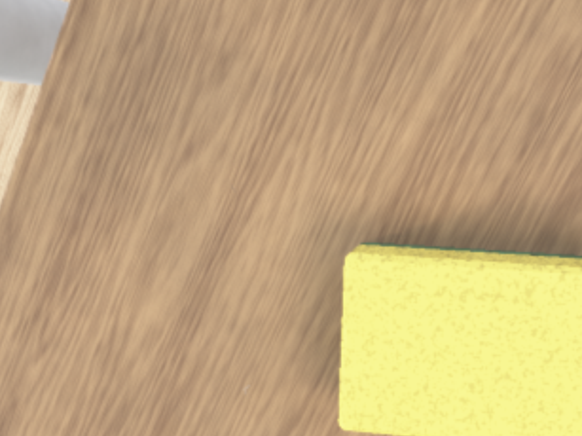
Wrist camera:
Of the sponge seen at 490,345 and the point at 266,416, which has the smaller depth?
the sponge seen at 490,345
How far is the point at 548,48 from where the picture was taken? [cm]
roughly 25.4 centimeters
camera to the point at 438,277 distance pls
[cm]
roughly 24.2 centimeters
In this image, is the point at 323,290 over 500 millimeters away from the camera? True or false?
false
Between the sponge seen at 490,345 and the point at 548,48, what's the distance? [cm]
roughly 10.4 centimeters
